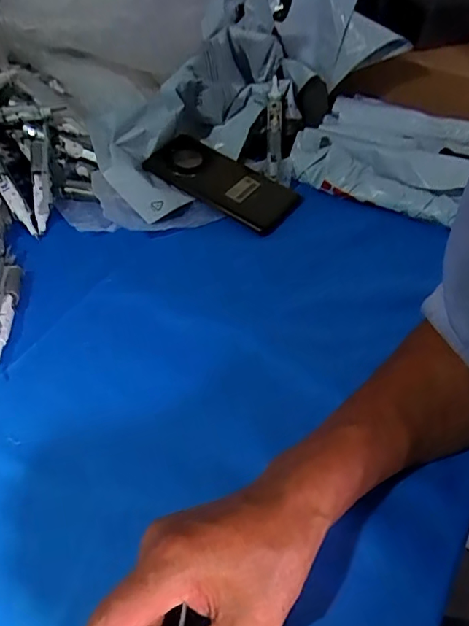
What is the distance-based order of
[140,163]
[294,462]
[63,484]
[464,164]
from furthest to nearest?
1. [140,163]
2. [464,164]
3. [63,484]
4. [294,462]

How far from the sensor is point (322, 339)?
42.5cm

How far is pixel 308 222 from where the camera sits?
516 millimetres

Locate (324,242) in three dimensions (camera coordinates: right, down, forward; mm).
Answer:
(91, -70, 496)

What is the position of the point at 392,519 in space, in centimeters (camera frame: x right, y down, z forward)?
(10.7, 13.9, 32.5)

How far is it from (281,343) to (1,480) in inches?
9.45

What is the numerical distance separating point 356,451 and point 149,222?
12.31 inches

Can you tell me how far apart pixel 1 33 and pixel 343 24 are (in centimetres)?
40.6

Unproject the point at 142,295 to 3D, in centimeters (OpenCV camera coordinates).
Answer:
(-8.6, -1.6, 46.2)

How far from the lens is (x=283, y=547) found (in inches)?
10.11

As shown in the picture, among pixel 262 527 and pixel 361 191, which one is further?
pixel 361 191

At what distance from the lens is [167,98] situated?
541 mm

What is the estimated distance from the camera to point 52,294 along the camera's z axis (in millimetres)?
459

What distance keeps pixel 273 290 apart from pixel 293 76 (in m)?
0.282

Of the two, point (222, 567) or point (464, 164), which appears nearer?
point (222, 567)

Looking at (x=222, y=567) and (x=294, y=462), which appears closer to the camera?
(x=222, y=567)

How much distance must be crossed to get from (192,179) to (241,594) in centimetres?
41.8

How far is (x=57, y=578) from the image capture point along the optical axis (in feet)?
1.003

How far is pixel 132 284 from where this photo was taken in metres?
0.470

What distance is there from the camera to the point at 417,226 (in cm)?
50.7

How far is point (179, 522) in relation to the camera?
261mm

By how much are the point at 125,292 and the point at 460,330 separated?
0.290 m

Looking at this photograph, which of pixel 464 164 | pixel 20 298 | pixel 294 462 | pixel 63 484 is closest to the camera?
pixel 294 462
